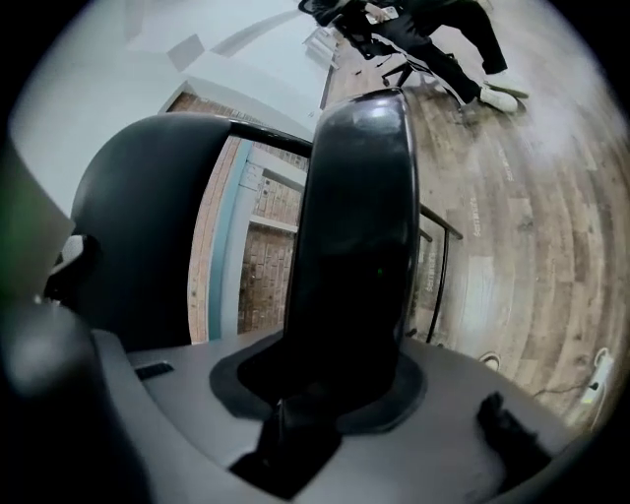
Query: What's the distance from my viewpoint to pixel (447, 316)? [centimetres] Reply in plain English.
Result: The depth of pixel (447, 316) is 48.5cm.
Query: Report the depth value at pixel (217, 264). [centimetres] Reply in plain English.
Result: Pixel (217, 264) has a depth from the camera of 28.8cm.
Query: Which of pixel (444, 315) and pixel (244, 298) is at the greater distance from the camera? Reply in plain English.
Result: Comparing pixel (444, 315) with pixel (244, 298), the object at greater depth is pixel (244, 298).
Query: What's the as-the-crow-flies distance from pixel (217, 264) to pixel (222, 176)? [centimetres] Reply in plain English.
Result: The direct distance between pixel (217, 264) and pixel (222, 176) works out to 100.4cm.
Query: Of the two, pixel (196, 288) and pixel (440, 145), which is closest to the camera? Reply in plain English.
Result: Out of pixel (196, 288) and pixel (440, 145), closest to the camera is pixel (440, 145).
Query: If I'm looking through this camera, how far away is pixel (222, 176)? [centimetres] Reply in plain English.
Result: Measured from the camera, pixel (222, 176) is 93.7cm away.
